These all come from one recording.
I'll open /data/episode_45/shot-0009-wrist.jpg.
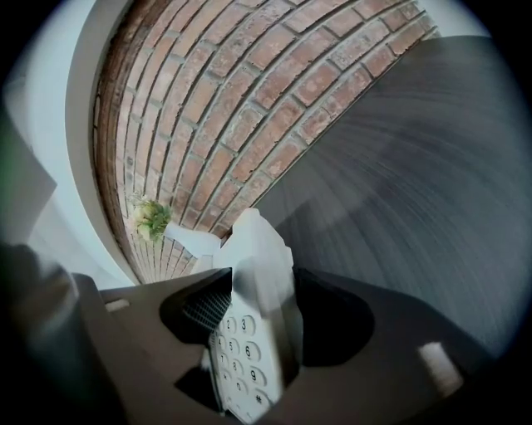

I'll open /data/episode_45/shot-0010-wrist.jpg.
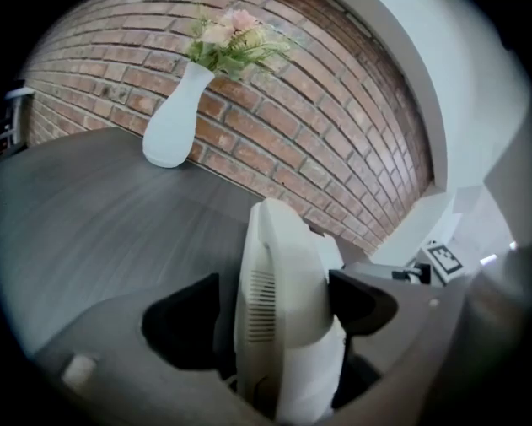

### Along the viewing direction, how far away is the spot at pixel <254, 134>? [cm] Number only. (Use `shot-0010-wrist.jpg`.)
29.5

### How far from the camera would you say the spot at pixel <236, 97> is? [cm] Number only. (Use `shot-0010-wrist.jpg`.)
24.0

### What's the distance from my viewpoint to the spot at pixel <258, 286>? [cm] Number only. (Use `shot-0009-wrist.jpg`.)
7.7

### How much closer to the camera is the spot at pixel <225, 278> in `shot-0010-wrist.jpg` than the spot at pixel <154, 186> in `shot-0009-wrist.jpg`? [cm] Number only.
22.3

